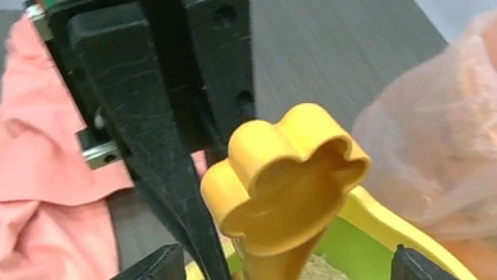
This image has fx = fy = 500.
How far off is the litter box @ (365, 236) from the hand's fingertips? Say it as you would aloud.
Twelve inches.

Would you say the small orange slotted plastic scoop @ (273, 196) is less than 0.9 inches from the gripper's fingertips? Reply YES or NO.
NO.

